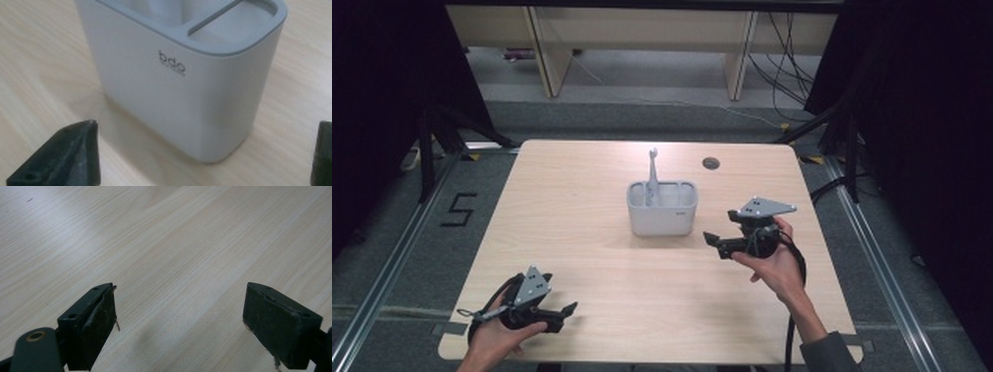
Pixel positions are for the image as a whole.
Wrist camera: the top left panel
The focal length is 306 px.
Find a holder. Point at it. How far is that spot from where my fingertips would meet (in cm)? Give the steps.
Where the fingertips would meet: at (201, 135), depth ≈ 11.2 cm
Holder: at (183, 55), depth ≈ 16.4 cm
Forward = object depth − fingertip depth = 16.4 − 11.2 = 5.2 cm
Right of the fingertips ≈ -0.6 cm
Down from the fingertips ≈ -4.0 cm
Total distance = √(forward² + right² + down²) = √(5.2² + (-0.6)² + (-4.0)²) = 6.6 cm
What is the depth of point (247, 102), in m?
0.205
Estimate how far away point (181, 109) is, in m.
0.203
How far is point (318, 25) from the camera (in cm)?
36.4
